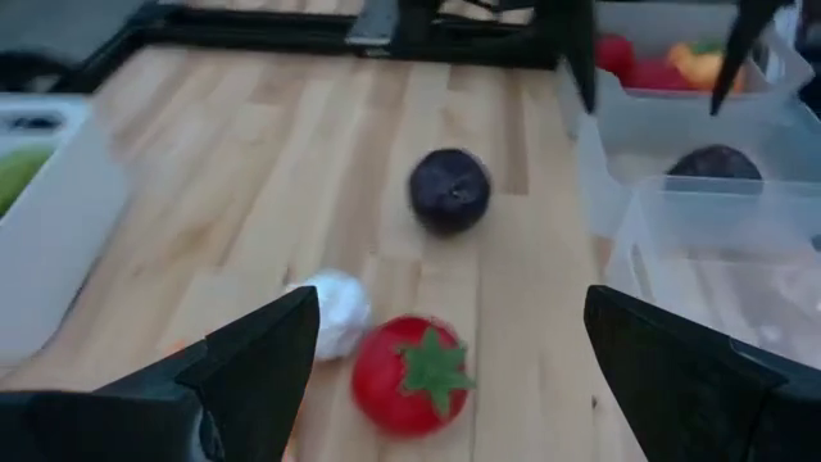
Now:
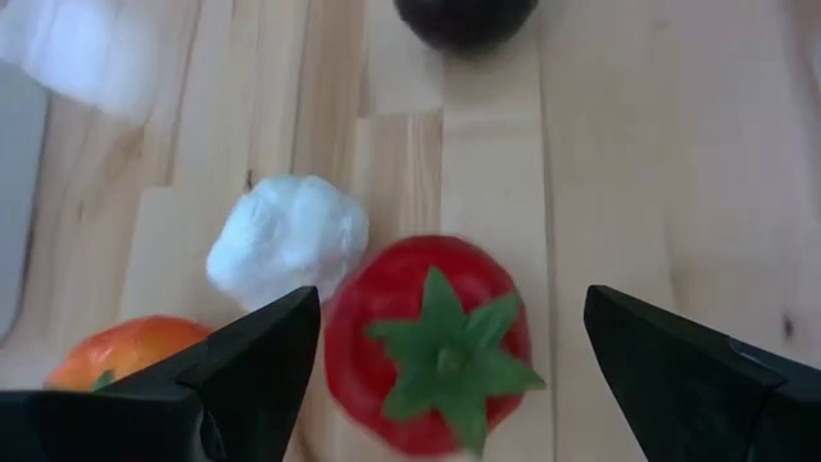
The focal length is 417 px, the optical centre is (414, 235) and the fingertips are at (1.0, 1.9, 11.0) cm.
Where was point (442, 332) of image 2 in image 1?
[430, 356]
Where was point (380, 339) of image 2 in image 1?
[399, 353]
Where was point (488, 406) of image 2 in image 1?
[451, 395]
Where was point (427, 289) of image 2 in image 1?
[425, 334]
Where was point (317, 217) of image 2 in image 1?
[355, 298]
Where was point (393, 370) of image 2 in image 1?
[404, 369]
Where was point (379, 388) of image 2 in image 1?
[396, 377]
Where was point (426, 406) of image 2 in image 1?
[422, 386]
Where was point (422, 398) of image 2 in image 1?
[419, 384]
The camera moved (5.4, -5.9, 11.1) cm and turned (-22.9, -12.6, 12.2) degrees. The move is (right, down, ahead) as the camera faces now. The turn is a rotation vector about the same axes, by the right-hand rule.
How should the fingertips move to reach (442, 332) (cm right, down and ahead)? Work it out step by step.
Match in image 1: (430, 356)
Lens distortion: small
Without the rotation = (430, 356) rotated by (22.9, 12.6, -12.2) degrees = (530, 172)
Parallax in y = 172 - 332 = -160 px
Pixels from centre = 172 - 235 = -63 px
Depth = (focal length * move down - pixels from centre * move ahead) / parallax = (417 * (-5.9) - (-63) * 11.1) / (-160) = (-2460.3 - (-699.3)) / (-160) = -1761 / (-160) = 11.0 cm
Right of the camera = (x - centre x) * depth / focal length = (442 - 414) * 11.0 / 417 = 0.7 cm
Down from the camera = (y - centre y) * depth / focal length = (332 - 235) * 11.0 / 417 = 2.6 cm
From the fingertips = (right, down, depth) - fingertips = (0.7, 2.6, 11.0) - (1.0, 1.9, 11.0) = (-0.3, 0.7, 0.0) cm
If I closed now, would that point be between the fingertips? yes
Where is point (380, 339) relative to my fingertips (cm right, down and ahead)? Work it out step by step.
Match in image 1: (399, 353)
Lens distortion: small
Without the rotation = (399, 353) rotated by (22.9, 12.6, -12.2) degrees = (499, 175)
Parallax in y = 175 - 339 = -164 px
Pixels from centre = 175 - 235 = -60 px
Depth = (focal length * move down - pixels from centre * move ahead) / parallax = (417 * (-5.9) - (-60) * 11.1) / (-164) = (-2460.3 - (-666)) / (-164) = -1794.3 / (-164) = 10.9 cm
Right of the camera = (x - centre x) * depth / focal length = (380 - 414) * 10.9 / 417 = -0.9 cm
Down from the camera = (y - centre y) * depth / focal length = (339 - 235) * 10.9 / 417 = 2.7 cm
From the fingertips = (right, down, depth) - fingertips = (-0.9, 2.7, 10.9) - (1.0, 1.9, 11.0) = (-1.9, 0.8, -0.1) cm
If I closed now, would that point be between the fingertips? yes
